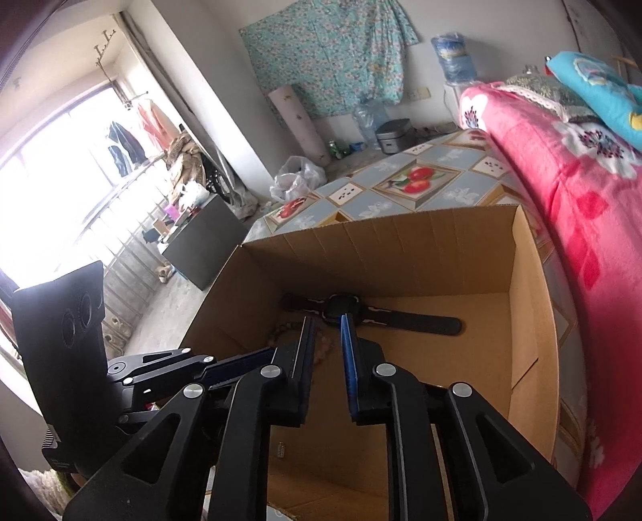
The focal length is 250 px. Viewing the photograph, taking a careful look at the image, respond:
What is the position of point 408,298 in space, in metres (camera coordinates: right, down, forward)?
(0.089, 0.039, 0.262)

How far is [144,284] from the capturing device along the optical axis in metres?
1.968

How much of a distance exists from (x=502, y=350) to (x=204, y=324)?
29.9 centimetres

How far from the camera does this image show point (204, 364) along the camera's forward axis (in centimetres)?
14.2

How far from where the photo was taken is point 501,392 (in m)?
0.149

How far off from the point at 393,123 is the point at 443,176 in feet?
4.762

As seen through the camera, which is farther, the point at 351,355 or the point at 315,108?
the point at 315,108

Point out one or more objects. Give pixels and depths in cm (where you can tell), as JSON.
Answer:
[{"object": "pink quilt", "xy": [582, 200]}, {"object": "black watch", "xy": [401, 319], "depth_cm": 24.5}, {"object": "open cardboard box", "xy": [401, 241], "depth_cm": 20.7}]

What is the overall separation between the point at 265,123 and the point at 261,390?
2098 mm

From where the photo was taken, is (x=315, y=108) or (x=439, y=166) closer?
(x=439, y=166)

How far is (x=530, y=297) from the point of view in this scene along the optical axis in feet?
0.397

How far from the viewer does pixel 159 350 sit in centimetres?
132.1

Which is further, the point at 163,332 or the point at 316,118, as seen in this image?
the point at 316,118

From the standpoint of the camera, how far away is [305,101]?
5.725ft

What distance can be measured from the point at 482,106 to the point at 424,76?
1415 millimetres

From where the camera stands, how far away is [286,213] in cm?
54.7

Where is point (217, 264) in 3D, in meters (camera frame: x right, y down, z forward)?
(-0.759, 0.008, 1.573)

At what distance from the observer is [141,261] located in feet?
6.445
